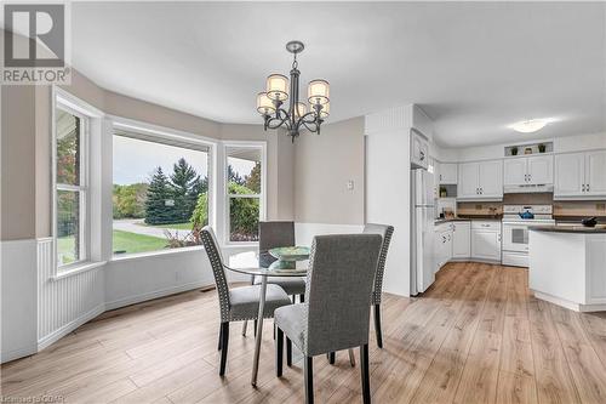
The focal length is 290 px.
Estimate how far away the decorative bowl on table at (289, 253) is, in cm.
225.0
